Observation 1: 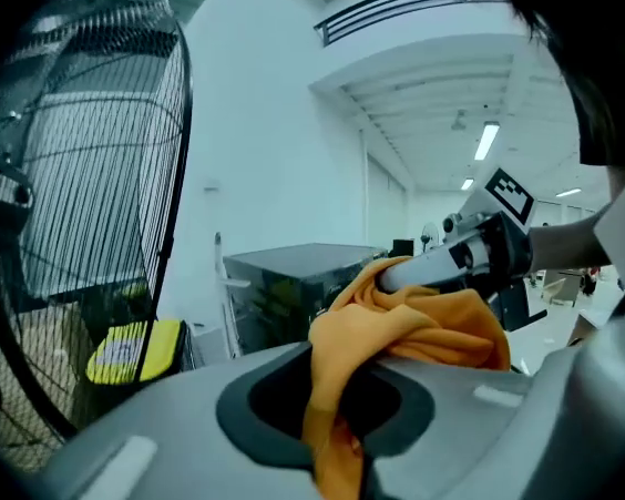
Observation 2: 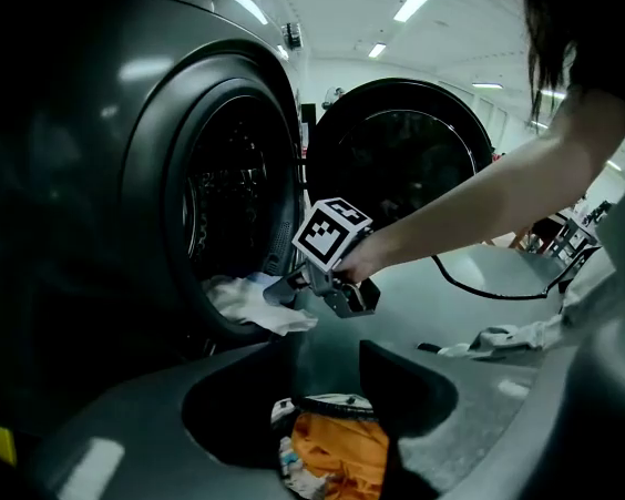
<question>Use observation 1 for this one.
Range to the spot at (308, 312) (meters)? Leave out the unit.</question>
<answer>0.36</answer>
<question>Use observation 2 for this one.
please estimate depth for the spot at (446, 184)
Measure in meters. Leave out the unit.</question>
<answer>0.30</answer>
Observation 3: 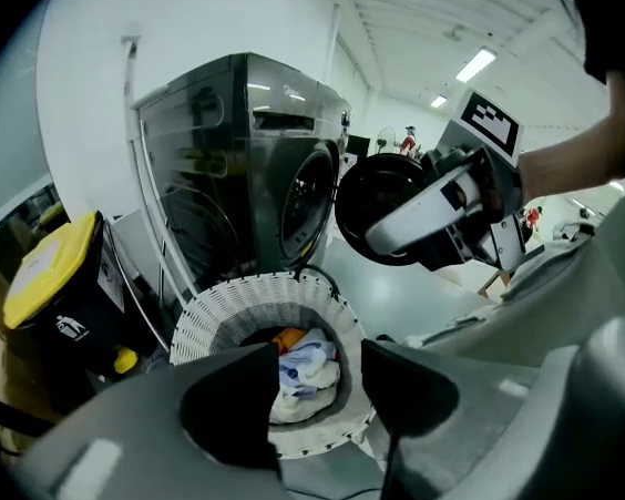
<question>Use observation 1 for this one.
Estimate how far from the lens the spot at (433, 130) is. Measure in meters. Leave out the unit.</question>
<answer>1.98</answer>
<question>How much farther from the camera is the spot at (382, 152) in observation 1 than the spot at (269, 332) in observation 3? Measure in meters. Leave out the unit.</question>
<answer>2.20</answer>
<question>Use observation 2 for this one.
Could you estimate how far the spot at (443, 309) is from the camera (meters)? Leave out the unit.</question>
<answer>0.59</answer>
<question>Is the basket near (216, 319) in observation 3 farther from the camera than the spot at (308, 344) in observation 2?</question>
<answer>no</answer>
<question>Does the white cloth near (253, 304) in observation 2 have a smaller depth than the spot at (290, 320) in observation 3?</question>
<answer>yes</answer>
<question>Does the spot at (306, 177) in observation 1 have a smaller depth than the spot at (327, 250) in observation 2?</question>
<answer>no</answer>
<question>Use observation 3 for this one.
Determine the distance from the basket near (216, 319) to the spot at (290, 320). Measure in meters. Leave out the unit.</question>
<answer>0.25</answer>
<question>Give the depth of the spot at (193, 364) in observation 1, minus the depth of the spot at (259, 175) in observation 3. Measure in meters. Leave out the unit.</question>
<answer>0.34</answer>
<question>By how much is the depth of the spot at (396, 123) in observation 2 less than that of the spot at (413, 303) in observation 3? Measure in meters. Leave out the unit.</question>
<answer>0.61</answer>
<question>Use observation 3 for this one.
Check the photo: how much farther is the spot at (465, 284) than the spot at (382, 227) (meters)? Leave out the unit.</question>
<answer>0.93</answer>
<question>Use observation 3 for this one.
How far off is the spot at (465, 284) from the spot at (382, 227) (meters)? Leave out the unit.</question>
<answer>1.54</answer>
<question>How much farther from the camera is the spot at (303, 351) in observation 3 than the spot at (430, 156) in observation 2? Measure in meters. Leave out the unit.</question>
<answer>0.12</answer>
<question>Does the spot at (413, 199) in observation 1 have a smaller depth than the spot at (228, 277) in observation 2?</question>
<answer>no</answer>
